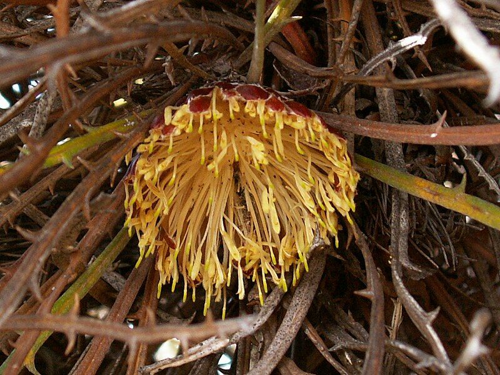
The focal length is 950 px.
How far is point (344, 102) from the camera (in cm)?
18.8
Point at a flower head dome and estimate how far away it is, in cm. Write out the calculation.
Location: (237, 189)
Edges: (130, 230), (344, 144)
Apparent span = √((344 - 130)² + (230 - 144)²) = 231 px
Real span ≈ 4.5 cm
Depth = focal length · real span / apparent span = 950 · 4.5 / 231 = 18.5 cm
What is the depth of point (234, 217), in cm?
20.3
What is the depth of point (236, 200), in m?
0.20
